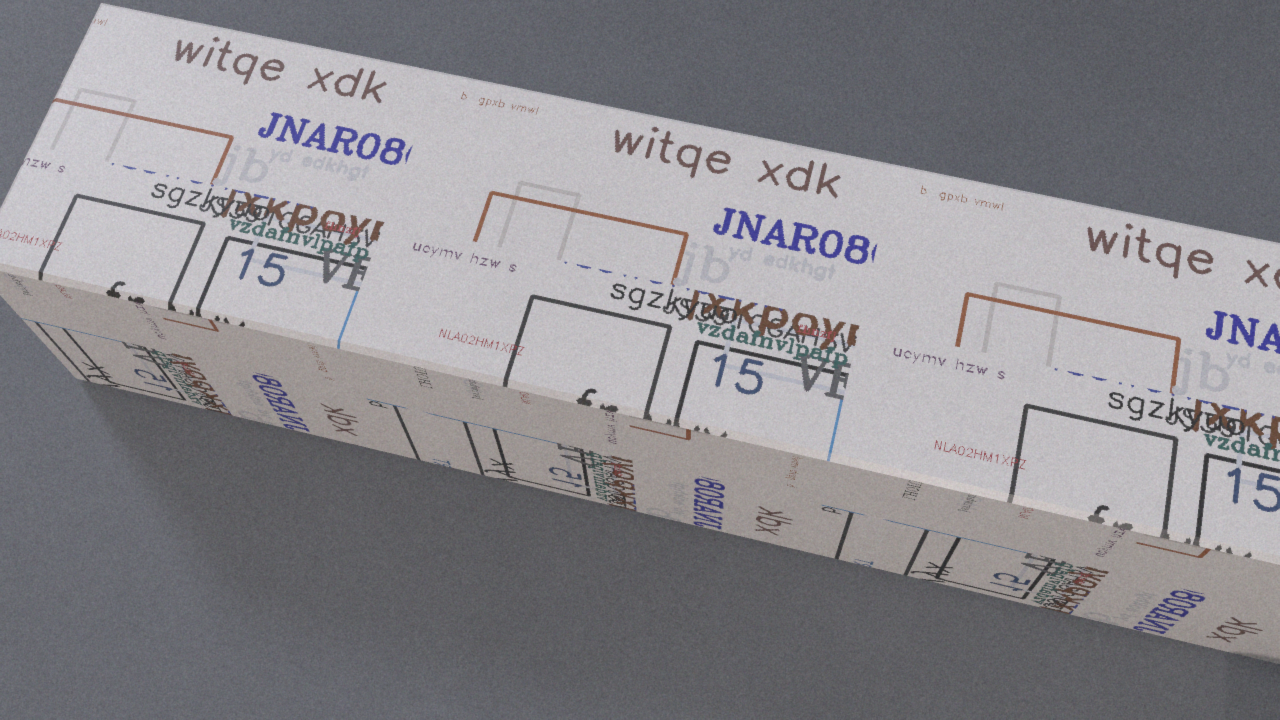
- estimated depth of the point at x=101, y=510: 22.2cm
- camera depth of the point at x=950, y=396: 18.5cm
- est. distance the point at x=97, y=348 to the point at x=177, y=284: 2.8cm
